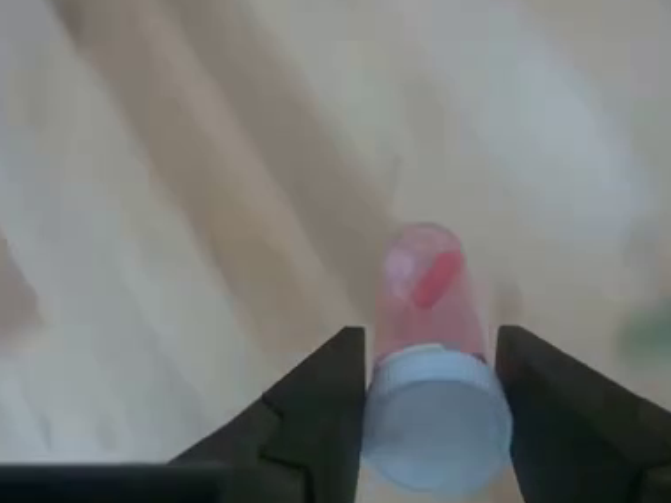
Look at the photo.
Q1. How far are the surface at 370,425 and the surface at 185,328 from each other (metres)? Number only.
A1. 0.199

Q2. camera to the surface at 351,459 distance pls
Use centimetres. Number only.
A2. 8.7

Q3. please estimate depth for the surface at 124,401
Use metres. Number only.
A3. 0.282

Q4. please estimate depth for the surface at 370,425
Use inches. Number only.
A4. 3.5

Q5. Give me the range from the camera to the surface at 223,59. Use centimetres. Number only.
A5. 26.9

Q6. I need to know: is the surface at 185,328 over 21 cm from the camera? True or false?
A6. True

